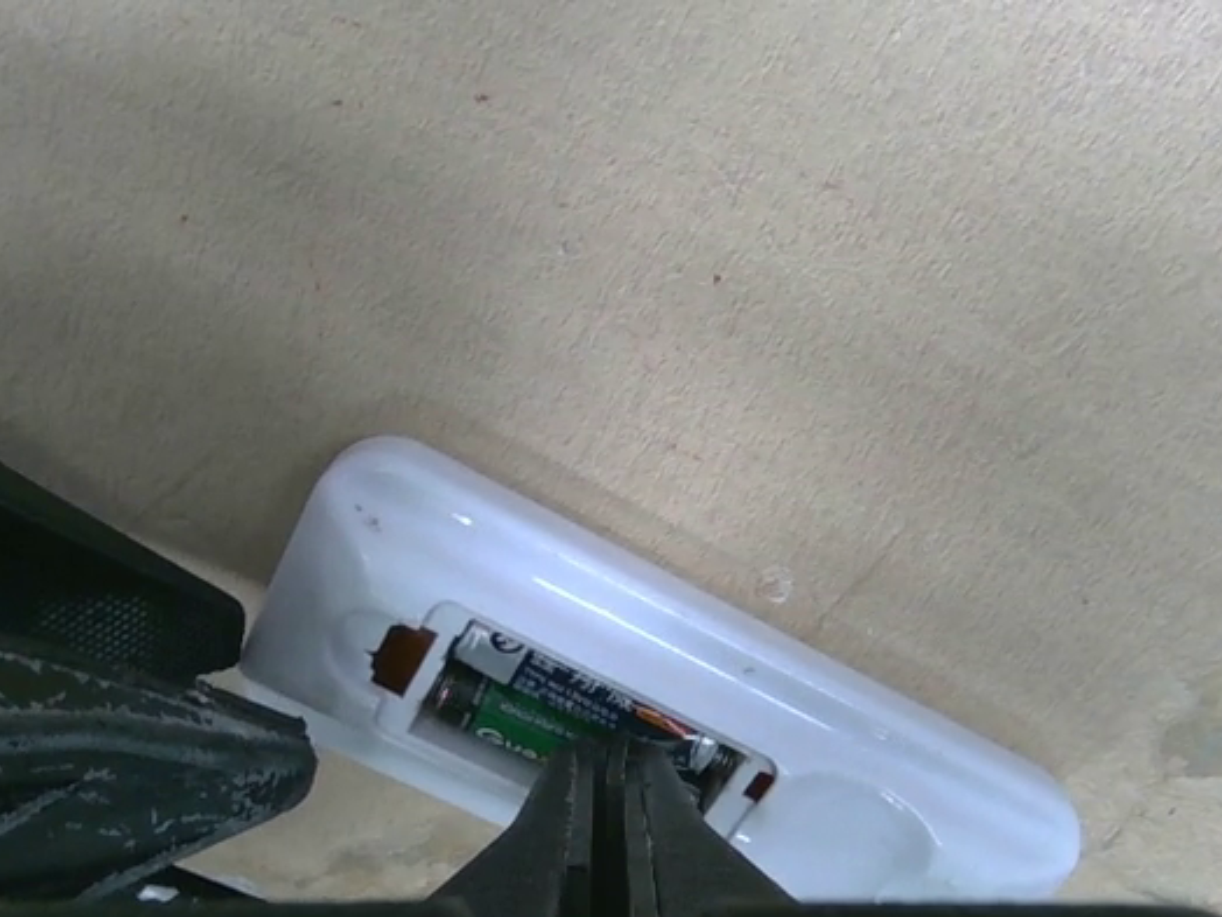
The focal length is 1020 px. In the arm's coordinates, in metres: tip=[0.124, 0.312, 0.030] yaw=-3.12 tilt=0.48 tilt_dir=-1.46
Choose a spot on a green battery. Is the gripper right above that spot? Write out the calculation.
Green battery: at (514, 722)
Spot straight below the gripper: (618, 689)
Offset right in the image ≈ -0.015 m
Offset up in the image ≈ 0.003 m
Image right, in the arm's axes = (cos(yaw), sin(yaw)) = (cos(-3.12), sin(-3.12)) = (-1.000, -0.022)
Image up, in the arm's axes = (-sin(yaw), cos(yaw)) = (0.022, -1.000)
Move = offset right × image right + offset up × image up = -0.015 × (-1.000, -0.022) + 0.003 × (0.022, -1.000) = (0.015, -0.003) m
Goal = tip + move = (0.124, 0.312) + (0.015, -0.003) = (0.139, 0.309) m
Length of the move = √(0.015² + (-0.003)²) = 0.015 m
Lined up (within 0.02 m)? 0.015 < 0.02, so yes
